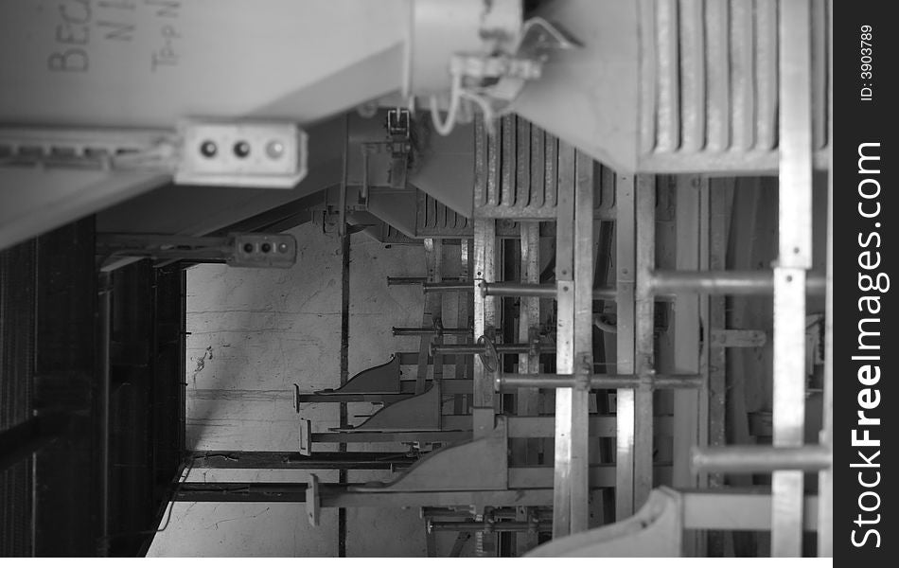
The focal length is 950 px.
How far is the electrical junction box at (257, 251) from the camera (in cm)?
434.4
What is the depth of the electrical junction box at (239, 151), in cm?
245.5
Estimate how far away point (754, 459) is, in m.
2.572
